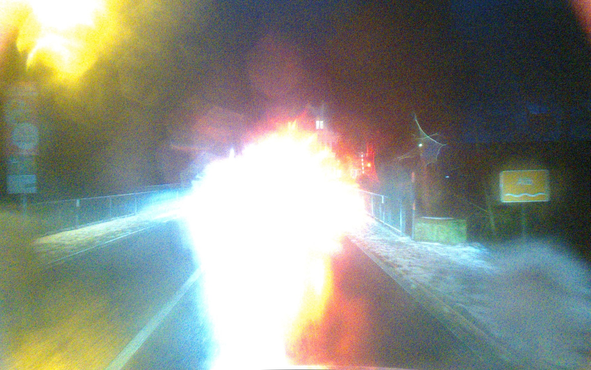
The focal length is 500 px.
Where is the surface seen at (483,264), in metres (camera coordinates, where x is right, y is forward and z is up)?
(3.20, 8.67, -1.37)

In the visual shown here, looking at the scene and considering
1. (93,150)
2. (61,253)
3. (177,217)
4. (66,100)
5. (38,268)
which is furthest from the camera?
(93,150)

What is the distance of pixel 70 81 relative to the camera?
23.5 m

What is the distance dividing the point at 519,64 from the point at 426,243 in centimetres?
1172

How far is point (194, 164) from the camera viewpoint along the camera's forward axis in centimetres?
7460

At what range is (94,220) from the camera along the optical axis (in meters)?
17.1

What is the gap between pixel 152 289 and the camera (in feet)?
23.3

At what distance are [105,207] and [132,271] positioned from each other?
33.7 feet

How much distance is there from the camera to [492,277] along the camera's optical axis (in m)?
7.51

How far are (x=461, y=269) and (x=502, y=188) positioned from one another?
8.23 ft

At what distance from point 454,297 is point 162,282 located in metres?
4.29

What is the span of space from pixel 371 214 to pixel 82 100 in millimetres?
14170

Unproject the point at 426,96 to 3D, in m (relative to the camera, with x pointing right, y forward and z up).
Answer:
(8.19, 32.24, 5.29)

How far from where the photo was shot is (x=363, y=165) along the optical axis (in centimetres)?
5062

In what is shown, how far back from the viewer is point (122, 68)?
28.4 m

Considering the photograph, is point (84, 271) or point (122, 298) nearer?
point (122, 298)

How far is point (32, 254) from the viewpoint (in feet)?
36.4

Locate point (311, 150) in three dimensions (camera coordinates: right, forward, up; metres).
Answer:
(1.58, 72.91, 4.45)

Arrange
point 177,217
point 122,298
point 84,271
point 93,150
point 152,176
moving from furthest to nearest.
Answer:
point 152,176 > point 93,150 > point 177,217 > point 84,271 > point 122,298

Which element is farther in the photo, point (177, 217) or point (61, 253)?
point (177, 217)

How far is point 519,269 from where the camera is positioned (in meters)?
7.99

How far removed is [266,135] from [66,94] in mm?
51743
